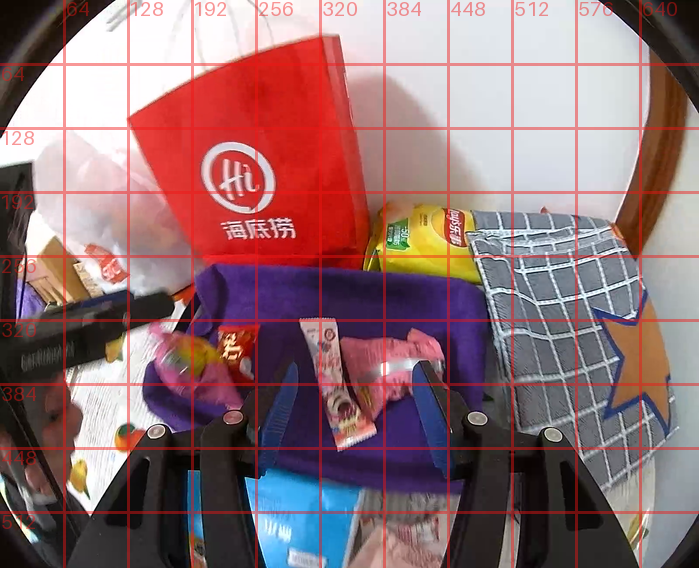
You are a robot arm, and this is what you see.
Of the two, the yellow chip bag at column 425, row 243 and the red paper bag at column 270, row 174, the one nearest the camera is the red paper bag.
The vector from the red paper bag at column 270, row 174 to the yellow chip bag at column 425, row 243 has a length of 19 cm.
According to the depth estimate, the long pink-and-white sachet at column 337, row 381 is 23 cm from the camera.
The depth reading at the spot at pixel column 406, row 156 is 31 cm.
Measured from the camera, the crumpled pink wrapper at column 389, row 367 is 21 cm away.
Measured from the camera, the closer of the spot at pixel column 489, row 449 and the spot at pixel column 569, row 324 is the spot at pixel column 489, row 449.
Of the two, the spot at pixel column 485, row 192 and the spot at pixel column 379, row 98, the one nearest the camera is the spot at pixel column 379, row 98.
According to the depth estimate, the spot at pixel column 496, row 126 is 26 cm from the camera.
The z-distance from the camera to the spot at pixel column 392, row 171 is 33 cm.
